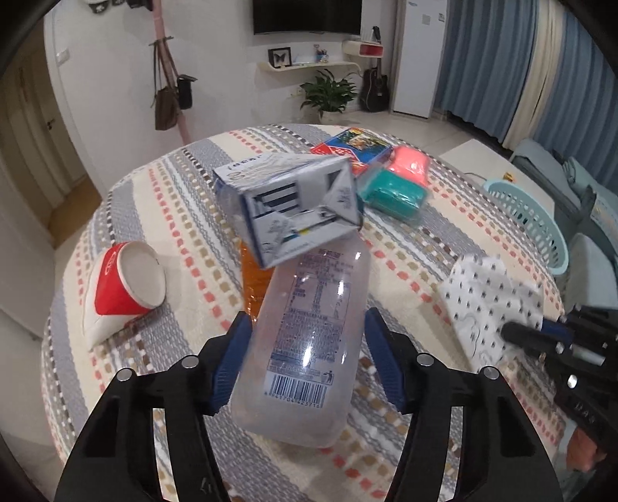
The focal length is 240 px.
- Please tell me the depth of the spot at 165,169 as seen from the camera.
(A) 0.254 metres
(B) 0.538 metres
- A
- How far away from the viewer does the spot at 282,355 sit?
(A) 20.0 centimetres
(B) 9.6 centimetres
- B
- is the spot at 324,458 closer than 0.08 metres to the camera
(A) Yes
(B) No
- B
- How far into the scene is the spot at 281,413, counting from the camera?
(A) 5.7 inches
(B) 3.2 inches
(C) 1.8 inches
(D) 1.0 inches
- B
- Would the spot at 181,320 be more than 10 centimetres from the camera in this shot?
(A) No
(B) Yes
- B
